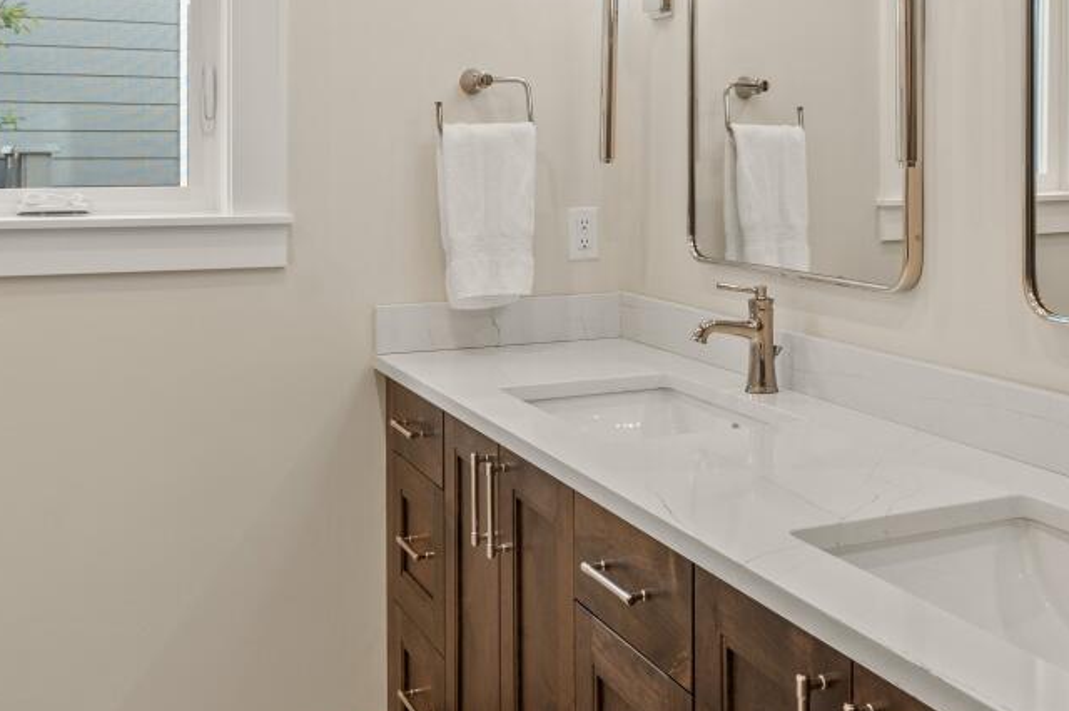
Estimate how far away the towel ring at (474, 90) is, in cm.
285.3
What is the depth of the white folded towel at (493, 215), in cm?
281.3
